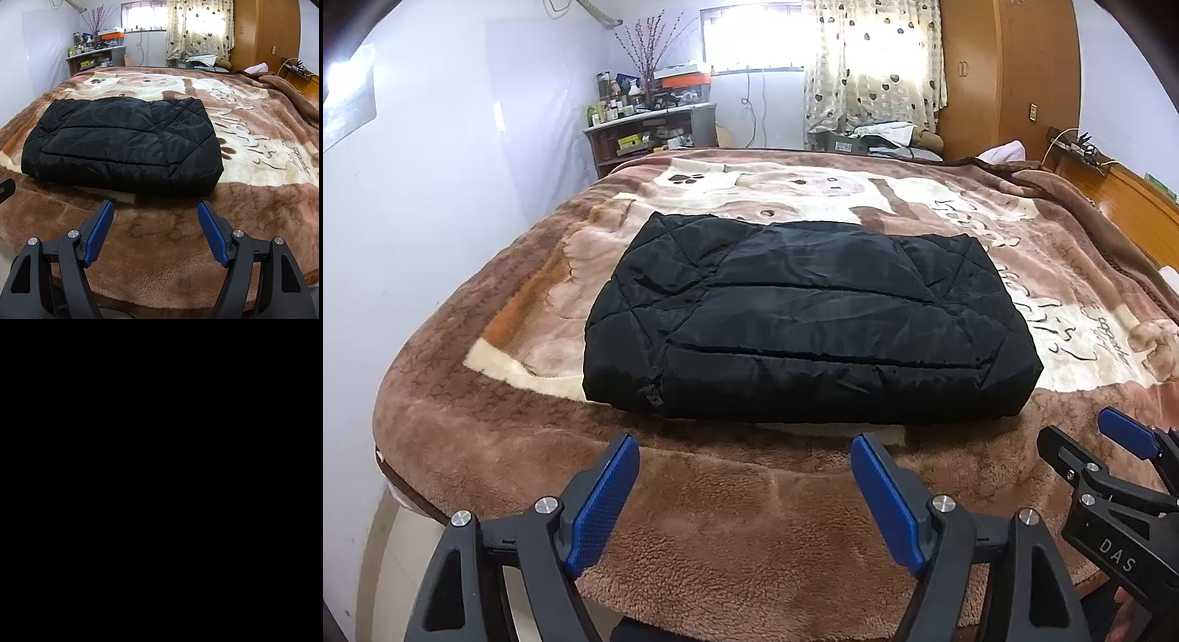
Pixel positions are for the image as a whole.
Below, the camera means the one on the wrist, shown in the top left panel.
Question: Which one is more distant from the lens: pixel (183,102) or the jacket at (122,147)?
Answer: pixel (183,102)

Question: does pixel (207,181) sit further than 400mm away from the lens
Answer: No

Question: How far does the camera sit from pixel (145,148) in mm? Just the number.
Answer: 277

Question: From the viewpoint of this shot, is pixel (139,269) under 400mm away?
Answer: Yes

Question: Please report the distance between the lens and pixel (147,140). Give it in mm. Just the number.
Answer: 288

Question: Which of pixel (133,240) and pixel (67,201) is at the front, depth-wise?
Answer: pixel (133,240)

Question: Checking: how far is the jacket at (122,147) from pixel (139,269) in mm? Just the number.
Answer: 215

